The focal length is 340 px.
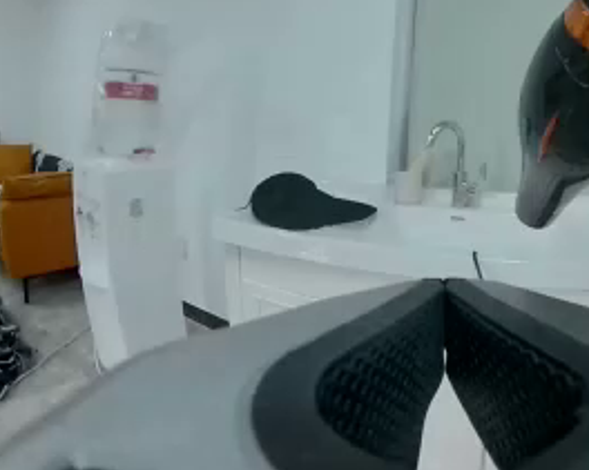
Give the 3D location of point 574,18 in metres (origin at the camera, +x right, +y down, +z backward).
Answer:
(0.126, -0.097, -0.097)

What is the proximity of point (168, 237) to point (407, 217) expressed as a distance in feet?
3.027

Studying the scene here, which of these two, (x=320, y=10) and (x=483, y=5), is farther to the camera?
(x=320, y=10)

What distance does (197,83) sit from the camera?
156.9cm

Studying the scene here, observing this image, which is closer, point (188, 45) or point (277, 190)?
point (277, 190)

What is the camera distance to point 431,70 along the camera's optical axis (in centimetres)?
104.1

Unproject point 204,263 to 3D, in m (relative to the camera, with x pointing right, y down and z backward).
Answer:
(-0.428, 0.143, -1.771)

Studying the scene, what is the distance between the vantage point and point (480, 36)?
900 mm

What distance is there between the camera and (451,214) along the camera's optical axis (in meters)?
0.900

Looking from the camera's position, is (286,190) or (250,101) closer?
(286,190)

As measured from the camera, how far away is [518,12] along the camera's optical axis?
2.600 feet

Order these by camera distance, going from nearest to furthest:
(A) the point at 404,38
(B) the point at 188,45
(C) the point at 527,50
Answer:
1. (C) the point at 527,50
2. (A) the point at 404,38
3. (B) the point at 188,45

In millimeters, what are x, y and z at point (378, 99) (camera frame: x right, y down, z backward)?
(258, -445, -1045)

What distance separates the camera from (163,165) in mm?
1328

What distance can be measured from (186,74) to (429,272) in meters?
1.528

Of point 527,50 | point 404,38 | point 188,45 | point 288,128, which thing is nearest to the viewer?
point 527,50

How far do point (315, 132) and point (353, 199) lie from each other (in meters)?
0.313

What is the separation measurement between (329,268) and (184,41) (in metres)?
1.475

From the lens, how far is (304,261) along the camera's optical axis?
756 mm

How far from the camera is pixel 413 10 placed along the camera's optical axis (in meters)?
1.013

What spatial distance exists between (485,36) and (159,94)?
4.022ft

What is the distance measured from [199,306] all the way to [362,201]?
45.72 inches

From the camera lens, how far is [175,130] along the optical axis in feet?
5.643
